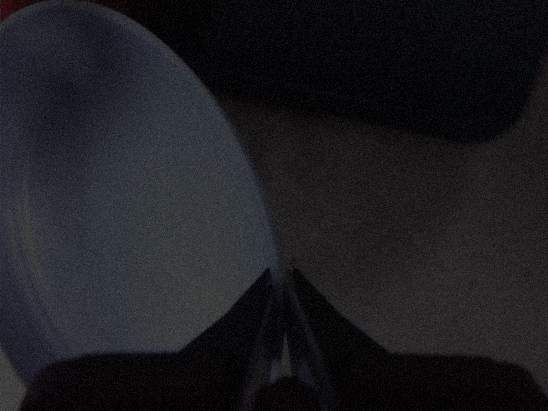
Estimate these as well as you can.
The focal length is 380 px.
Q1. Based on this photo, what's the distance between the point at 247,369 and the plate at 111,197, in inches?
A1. 4.9

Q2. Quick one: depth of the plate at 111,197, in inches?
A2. 6.9

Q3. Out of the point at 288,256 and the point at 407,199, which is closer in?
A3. point at 407,199

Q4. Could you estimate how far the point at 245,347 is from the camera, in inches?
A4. 3.2

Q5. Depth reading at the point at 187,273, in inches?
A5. 6.4

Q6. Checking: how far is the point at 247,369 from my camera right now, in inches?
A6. 3.1

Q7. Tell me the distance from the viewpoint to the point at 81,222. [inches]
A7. 7.3

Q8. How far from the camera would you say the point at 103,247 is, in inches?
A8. 7.2

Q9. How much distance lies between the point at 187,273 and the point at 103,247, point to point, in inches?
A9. 1.9

